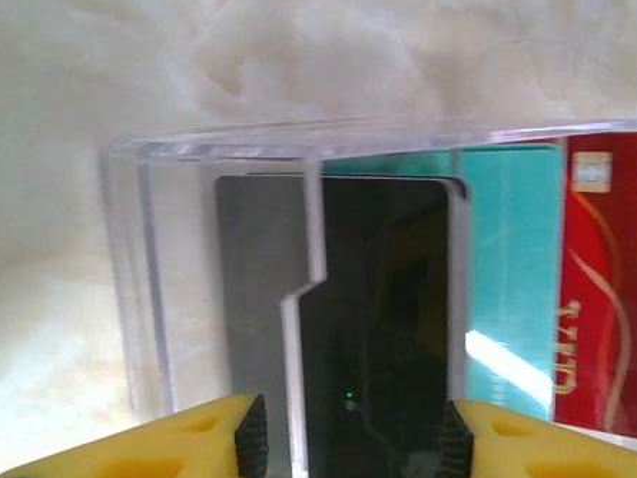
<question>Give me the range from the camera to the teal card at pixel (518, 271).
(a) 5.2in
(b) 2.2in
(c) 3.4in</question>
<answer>(a)</answer>
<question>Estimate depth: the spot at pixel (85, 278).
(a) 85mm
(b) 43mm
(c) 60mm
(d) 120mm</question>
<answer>(d)</answer>
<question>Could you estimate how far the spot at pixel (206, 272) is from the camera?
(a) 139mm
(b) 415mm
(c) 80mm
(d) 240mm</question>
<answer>(a)</answer>
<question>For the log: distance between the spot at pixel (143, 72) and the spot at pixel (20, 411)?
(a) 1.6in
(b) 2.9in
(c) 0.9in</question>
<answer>(b)</answer>
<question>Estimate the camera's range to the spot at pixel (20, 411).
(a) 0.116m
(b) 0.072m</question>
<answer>(a)</answer>
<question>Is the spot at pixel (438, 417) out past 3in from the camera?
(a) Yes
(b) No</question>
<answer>(a)</answer>
